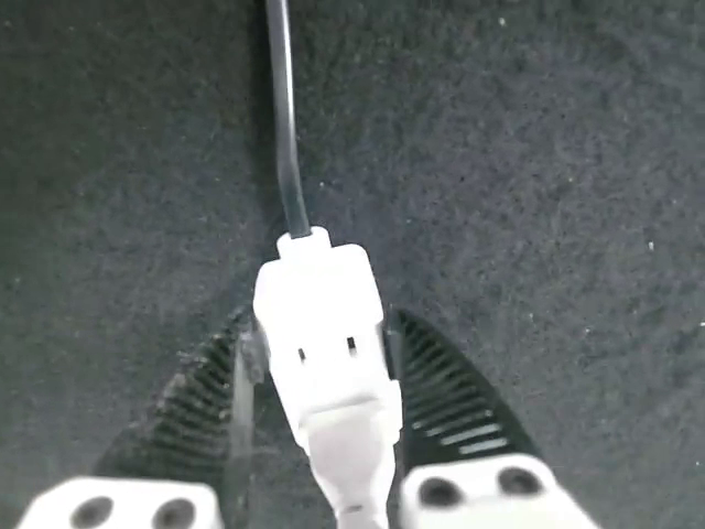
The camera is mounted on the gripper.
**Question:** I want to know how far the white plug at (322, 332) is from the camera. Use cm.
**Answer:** 11.6 centimeters

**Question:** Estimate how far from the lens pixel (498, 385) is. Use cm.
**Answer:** 15.3 centimeters

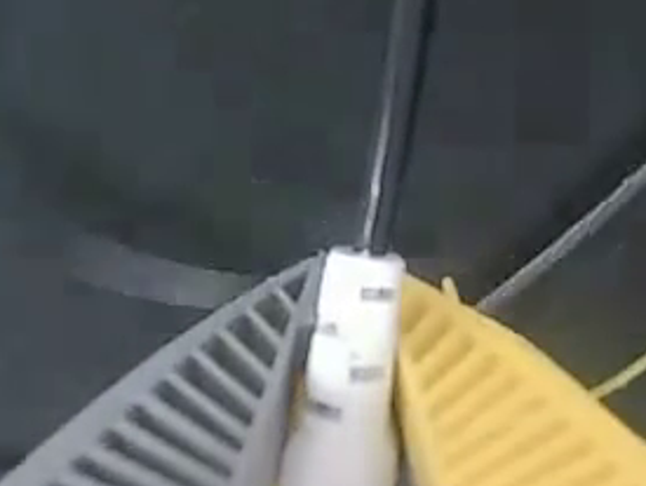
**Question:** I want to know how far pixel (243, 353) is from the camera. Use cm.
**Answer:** 11.1 centimeters

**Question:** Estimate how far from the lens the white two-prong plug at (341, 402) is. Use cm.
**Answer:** 11.9 centimeters

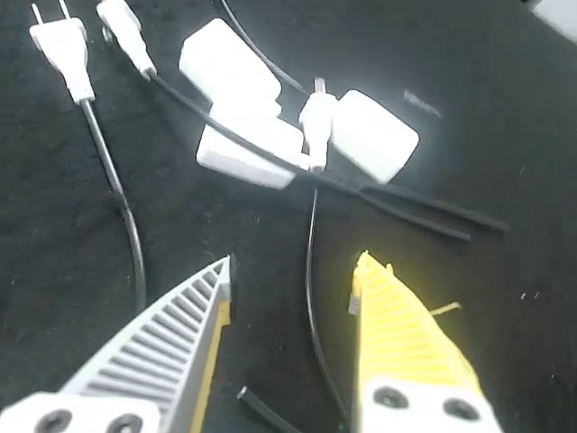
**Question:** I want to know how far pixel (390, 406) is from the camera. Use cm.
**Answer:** 7.6 centimeters

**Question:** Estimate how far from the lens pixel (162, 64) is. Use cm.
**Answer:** 21.7 centimeters

